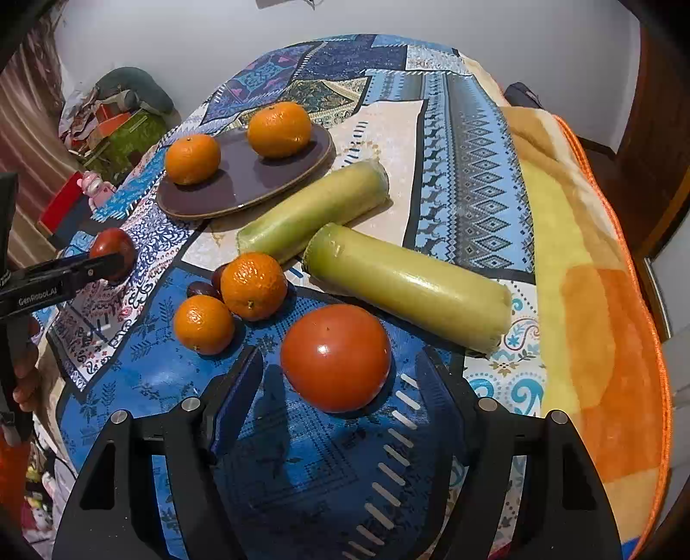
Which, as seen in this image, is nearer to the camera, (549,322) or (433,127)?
(549,322)

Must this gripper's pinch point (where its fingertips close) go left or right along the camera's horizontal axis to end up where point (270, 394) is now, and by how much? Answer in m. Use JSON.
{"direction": "left", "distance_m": 0.035}

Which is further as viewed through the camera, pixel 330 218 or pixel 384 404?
pixel 330 218

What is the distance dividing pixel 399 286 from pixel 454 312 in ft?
0.093

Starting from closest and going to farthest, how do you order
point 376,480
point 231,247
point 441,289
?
point 376,480, point 441,289, point 231,247

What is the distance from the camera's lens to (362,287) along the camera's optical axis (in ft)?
0.434

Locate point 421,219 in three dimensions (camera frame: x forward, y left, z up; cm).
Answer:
(17.2, -5.7, 4.5)

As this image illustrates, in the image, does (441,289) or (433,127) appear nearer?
(441,289)

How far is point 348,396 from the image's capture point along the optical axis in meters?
0.096

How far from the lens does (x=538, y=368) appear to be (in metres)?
0.099

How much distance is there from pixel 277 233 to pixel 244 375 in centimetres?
9.3

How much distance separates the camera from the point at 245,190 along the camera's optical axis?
0.741 feet

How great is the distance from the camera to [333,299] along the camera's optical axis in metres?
0.151

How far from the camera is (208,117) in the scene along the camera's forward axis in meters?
0.436

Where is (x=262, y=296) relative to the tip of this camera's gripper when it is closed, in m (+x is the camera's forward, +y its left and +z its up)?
(0.004, 0.039, 0.031)

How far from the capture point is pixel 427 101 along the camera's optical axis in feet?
0.866

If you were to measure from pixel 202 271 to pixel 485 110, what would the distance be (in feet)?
0.968

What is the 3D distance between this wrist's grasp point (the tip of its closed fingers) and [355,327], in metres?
0.033

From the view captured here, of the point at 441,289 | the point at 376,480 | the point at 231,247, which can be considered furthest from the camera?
the point at 231,247

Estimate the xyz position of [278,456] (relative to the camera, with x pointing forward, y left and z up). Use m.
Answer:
(0.102, 0.027, -0.078)

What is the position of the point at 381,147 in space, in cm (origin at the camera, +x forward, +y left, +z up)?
(22.2, -4.1, 12.9)

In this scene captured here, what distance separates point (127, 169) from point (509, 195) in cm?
170.4

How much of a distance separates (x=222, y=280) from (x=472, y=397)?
0.132m

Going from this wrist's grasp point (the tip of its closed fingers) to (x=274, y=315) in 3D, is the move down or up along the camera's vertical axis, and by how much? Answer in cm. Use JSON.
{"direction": "up", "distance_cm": 2.0}

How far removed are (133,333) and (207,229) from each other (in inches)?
4.18

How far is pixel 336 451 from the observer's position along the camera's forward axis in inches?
3.99

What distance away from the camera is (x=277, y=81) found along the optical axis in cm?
40.9
